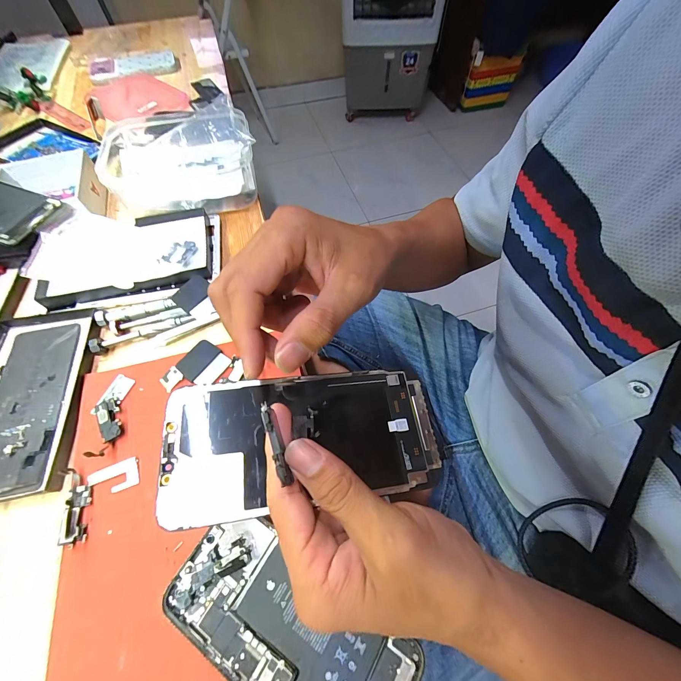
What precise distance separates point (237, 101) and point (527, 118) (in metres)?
1.658

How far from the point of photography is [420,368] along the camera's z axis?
1.484 feet

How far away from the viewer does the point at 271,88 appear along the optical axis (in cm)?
149.0

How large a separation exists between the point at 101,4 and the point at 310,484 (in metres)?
1.804

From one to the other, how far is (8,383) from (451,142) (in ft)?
6.363

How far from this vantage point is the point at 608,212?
0.653 ft

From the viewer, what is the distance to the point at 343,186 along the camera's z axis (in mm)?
1539

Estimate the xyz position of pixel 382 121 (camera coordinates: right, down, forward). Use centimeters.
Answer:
(22.5, -116.1, 161.5)

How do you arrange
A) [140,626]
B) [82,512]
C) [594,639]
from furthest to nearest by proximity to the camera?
[82,512] → [140,626] → [594,639]

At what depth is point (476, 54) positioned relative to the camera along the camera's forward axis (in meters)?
1.345

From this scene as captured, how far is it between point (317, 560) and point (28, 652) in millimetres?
232

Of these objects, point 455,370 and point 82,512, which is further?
point 455,370

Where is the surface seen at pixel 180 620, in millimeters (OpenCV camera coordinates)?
(-103, 180, 196)

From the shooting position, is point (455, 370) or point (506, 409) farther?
point (455, 370)

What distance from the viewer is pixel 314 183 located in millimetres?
1530

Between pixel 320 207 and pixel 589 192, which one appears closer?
pixel 589 192

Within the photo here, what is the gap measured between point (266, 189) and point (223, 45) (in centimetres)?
58.0

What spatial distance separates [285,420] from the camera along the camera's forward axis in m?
0.166

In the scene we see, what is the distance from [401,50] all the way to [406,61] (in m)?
0.080

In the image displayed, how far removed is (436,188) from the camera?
1696 millimetres

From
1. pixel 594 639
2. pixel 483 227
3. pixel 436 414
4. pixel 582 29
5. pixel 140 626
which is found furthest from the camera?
pixel 582 29

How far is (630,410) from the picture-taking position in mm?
208

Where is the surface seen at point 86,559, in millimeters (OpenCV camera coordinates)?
(-180, 155, 216)
